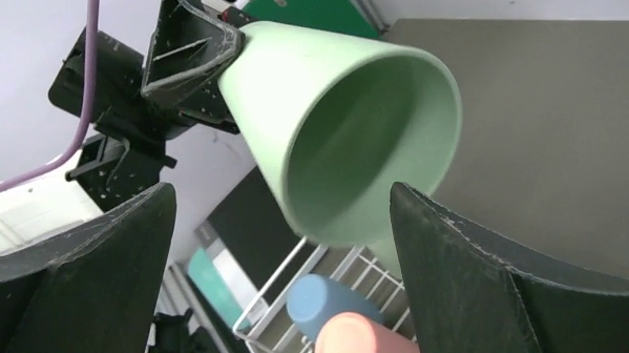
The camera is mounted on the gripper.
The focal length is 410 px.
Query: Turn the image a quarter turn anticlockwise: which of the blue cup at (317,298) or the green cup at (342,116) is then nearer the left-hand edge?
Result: The green cup
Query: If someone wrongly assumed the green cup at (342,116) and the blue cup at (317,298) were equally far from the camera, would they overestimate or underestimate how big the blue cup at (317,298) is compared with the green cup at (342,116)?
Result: Underestimate
